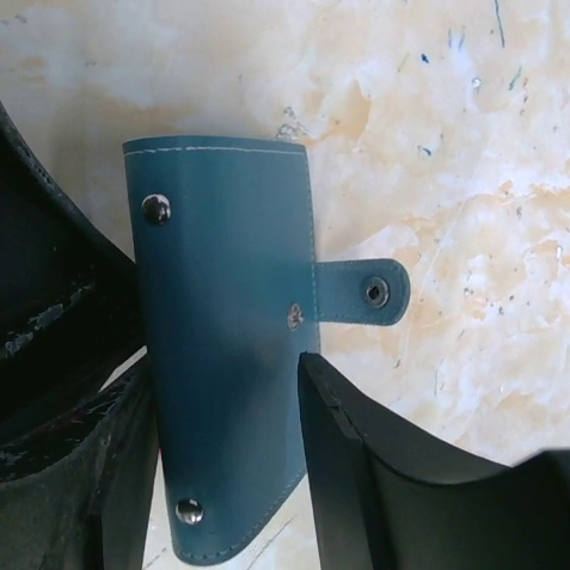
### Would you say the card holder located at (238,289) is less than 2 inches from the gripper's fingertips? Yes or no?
yes

